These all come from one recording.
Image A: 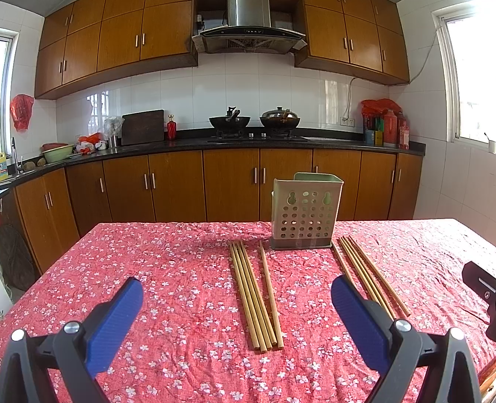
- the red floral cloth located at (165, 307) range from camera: 289 millimetres.
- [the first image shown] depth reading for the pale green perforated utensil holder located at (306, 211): 430 millimetres.
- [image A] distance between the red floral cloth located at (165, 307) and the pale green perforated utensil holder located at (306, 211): 304 millimetres.
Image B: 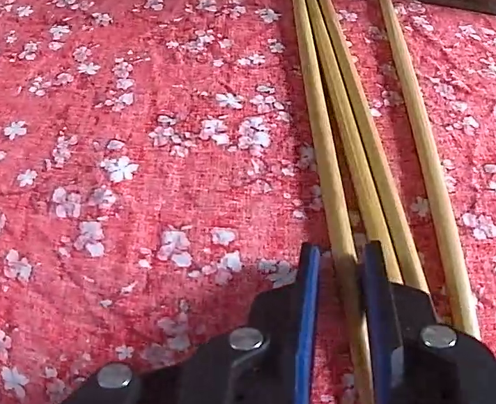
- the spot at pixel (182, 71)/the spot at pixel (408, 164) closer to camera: The spot at pixel (408, 164).
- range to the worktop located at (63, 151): 159 millimetres.
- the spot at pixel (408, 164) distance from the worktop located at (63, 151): 136 millimetres.
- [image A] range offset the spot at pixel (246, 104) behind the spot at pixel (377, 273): 1601 millimetres.
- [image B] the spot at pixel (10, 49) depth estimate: 194 millimetres.
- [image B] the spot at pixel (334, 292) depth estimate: 131 millimetres.
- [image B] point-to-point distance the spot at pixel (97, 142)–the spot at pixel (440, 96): 149 millimetres.
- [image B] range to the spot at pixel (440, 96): 175 millimetres.
